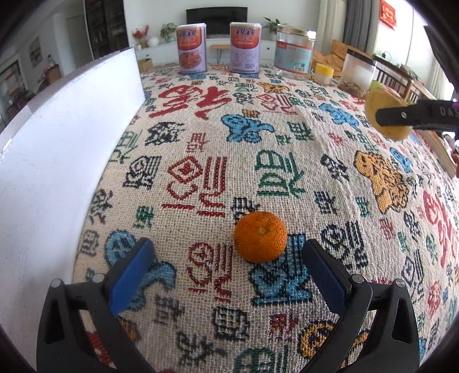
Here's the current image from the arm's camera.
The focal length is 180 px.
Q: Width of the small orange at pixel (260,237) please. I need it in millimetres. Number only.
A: 31
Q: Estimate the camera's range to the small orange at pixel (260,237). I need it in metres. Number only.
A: 0.091
